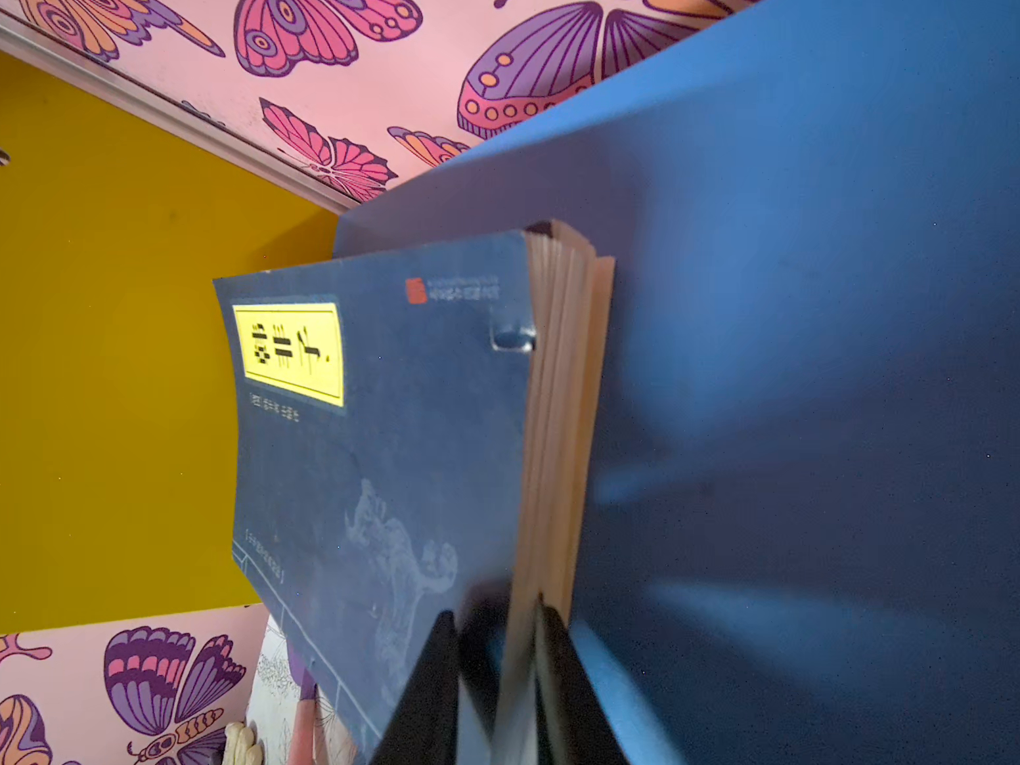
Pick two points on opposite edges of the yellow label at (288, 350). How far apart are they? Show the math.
Actual size: about 3.1 cm
Opposite edges: (287, 304), (289, 390)
Size in the image = sqrt((289 - 287)^2 + (390 - 304)^2) = 86 px
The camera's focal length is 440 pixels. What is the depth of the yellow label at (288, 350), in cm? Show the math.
Depth = focal length * actual size / size in the image = 440 * 3.1 / 86 = 15.9 cm
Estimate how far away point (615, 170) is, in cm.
11.7
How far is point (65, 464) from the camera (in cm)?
17.9
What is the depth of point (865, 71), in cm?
8.1
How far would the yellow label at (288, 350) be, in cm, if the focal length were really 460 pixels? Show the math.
Depth = focal length * actual size / size in the image = 460 * 3.1 / 86 = 16.6 cm
